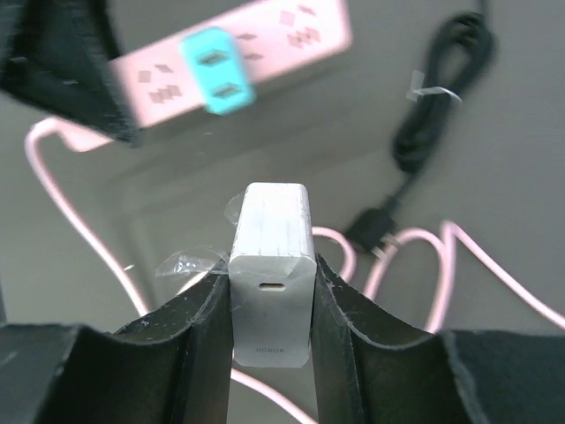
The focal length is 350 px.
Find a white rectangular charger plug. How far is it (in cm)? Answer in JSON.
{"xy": [271, 265], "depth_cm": 10.9}
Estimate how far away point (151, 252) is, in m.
0.311
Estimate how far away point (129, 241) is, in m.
0.314
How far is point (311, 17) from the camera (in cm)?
21.7
